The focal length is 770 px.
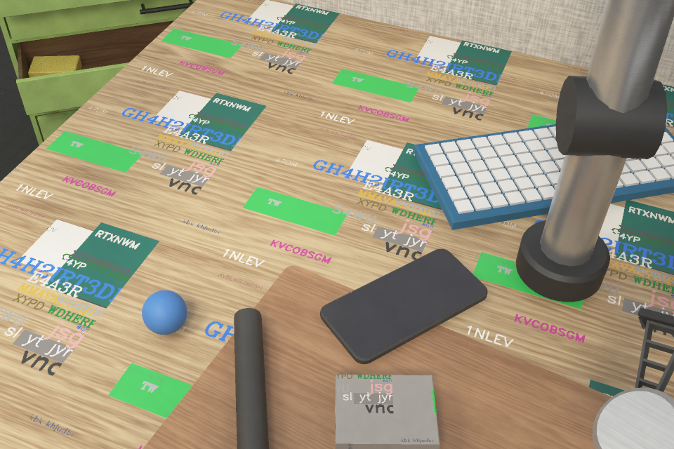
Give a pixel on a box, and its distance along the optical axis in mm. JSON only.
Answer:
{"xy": [385, 412], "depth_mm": 615}

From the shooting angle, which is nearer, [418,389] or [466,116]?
[418,389]

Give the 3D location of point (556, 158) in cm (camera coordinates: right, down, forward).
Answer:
(24.4, -7.4, 86.2)

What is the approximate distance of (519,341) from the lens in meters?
0.70

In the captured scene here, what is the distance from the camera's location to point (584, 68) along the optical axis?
102.1cm

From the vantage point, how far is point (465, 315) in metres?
0.72

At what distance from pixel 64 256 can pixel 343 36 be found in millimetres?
501

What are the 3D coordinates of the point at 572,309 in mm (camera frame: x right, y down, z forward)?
(222, 80, 730)

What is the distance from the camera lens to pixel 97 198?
2.713 feet

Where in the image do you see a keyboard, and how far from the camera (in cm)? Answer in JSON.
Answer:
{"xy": [521, 175], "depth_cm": 84.0}

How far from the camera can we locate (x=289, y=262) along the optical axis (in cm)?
76.6

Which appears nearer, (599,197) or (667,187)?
(599,197)

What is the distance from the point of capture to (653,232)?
80.5 centimetres

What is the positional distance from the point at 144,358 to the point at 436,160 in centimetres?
37.9

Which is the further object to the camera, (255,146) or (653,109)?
(255,146)

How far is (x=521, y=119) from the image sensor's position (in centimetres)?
93.9

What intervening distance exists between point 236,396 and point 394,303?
174 mm

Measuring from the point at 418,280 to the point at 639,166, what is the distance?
0.30 m

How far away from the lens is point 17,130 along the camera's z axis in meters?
2.04
